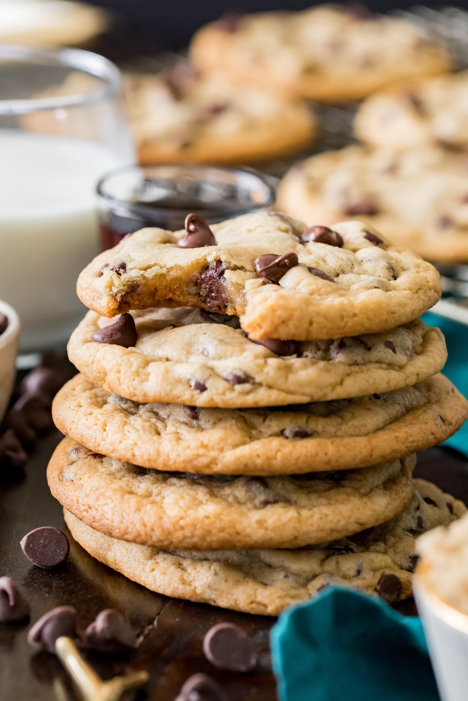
range to the chocolate chip at (229, 649) (millimeters): 247
depth at the chocolate chip cookie at (262, 431) (millimeters): 259
depth to the glass jar rim at (183, 166) (millimeters): 359
